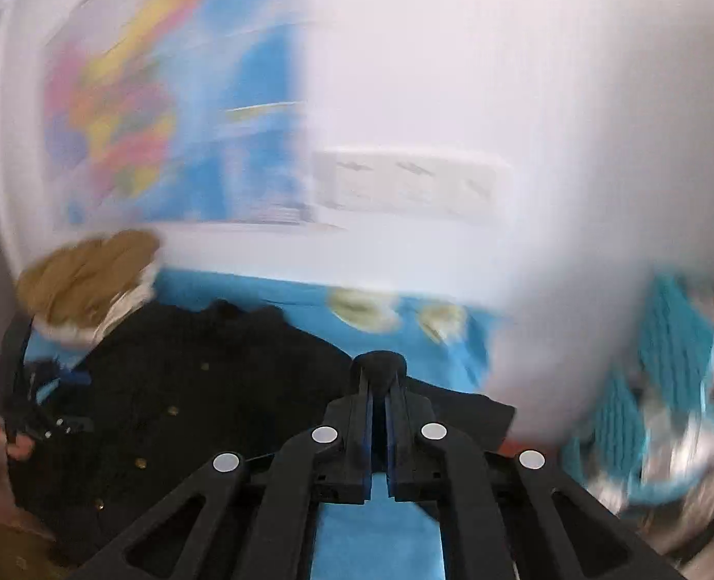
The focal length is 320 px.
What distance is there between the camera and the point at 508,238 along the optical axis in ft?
1.358

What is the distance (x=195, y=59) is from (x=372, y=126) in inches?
12.49

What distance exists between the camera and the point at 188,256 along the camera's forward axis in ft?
1.846

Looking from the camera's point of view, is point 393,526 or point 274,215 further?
point 274,215

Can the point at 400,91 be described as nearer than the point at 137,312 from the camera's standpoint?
Yes

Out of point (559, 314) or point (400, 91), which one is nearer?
point (400, 91)

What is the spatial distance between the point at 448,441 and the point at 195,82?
0.556 metres

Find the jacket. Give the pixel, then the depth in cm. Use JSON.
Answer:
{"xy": [178, 397], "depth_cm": 34.3}

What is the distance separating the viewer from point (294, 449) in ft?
0.236

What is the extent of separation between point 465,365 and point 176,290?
566mm

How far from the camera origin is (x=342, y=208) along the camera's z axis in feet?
1.463

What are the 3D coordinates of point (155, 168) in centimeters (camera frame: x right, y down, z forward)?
(-37.7, -22.5, 47.5)

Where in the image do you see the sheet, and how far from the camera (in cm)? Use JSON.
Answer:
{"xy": [373, 550], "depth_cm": 22.1}

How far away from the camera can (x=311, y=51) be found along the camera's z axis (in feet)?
1.097

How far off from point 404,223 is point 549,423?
543 mm

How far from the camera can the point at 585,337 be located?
454 mm

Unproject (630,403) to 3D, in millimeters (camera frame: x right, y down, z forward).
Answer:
(499, 210, 396)

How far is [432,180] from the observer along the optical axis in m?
0.395

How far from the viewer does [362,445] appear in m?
0.077
